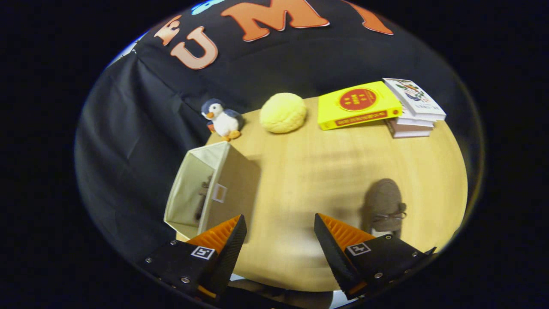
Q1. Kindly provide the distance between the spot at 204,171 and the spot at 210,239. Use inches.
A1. Looks like 15.6 inches.

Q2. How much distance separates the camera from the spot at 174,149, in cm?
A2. Depth: 78.0 centimeters.

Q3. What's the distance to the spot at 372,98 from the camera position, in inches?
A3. Close to 12.4 inches.

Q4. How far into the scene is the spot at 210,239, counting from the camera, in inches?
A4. Looks like 3.4 inches.

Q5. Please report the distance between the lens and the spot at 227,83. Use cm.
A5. It's 63.3 centimeters away.

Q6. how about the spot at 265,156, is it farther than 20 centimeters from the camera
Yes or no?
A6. yes

